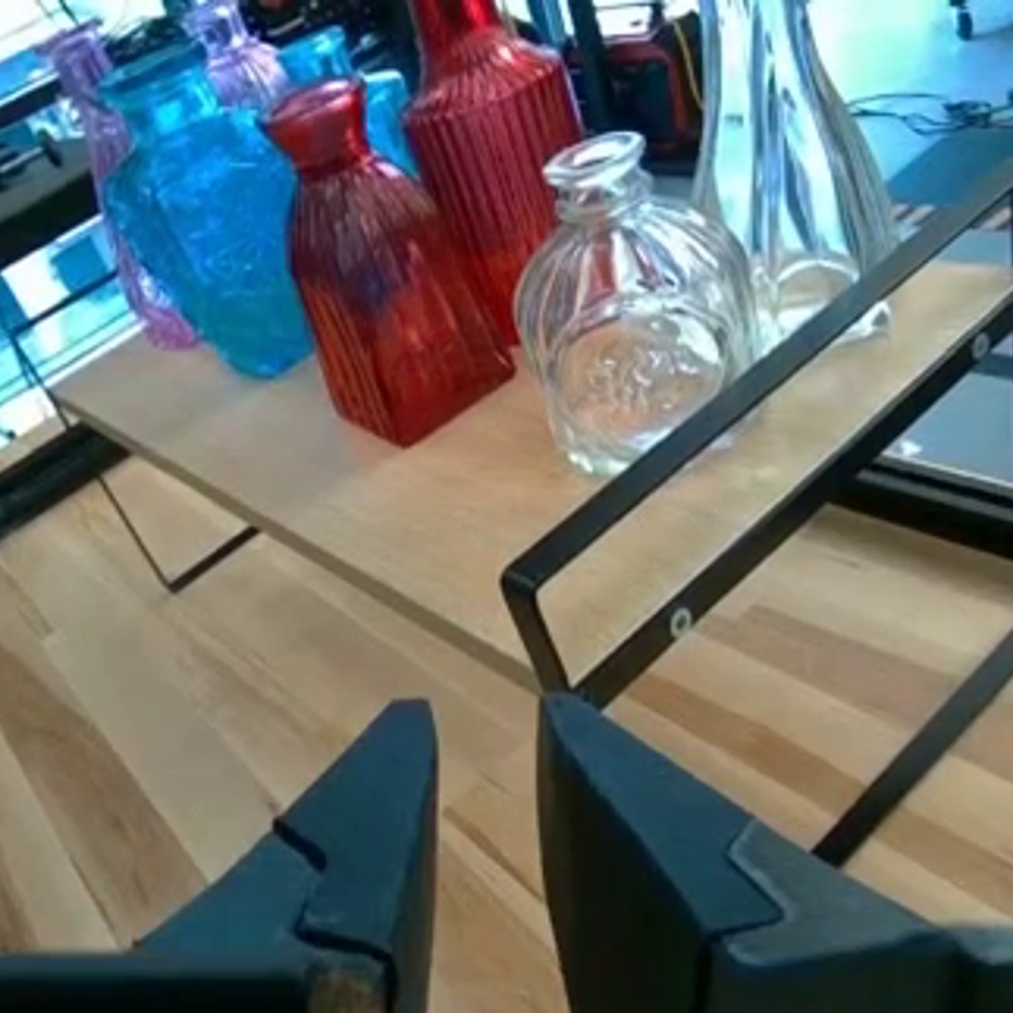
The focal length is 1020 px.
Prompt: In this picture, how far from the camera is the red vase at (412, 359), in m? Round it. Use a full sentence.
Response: In camera coordinates, the red vase at (412, 359) has a depth of 0.34 m.

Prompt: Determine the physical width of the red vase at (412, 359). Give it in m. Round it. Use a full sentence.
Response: For the red vase at (412, 359), the width is 0.05 m.

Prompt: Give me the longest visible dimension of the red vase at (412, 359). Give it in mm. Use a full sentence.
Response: The actual length of the red vase at (412, 359) is close to 113 mm.

